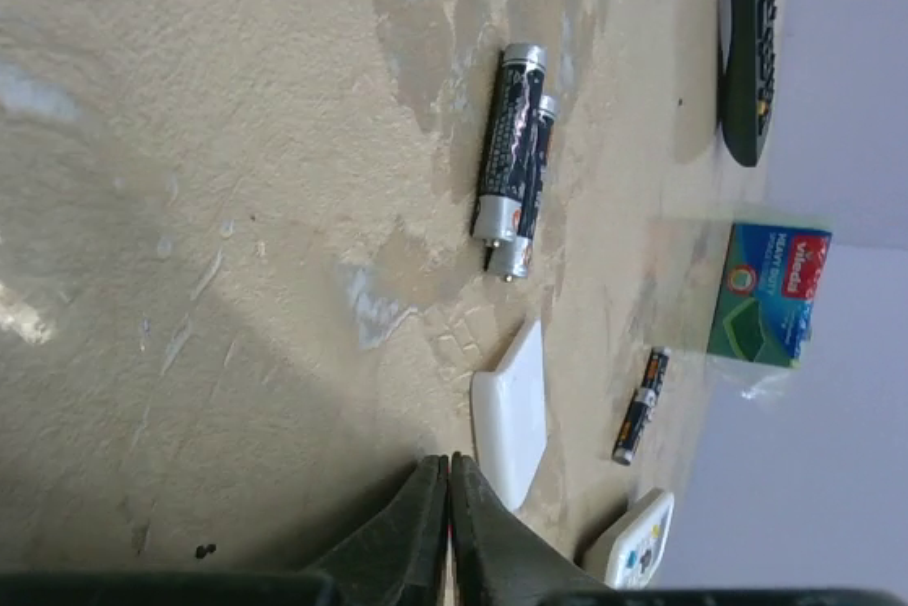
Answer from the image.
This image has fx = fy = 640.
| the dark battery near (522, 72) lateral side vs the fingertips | Right. |
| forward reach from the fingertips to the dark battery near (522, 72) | 5.9 cm. |
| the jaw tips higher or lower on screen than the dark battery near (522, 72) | Lower. |
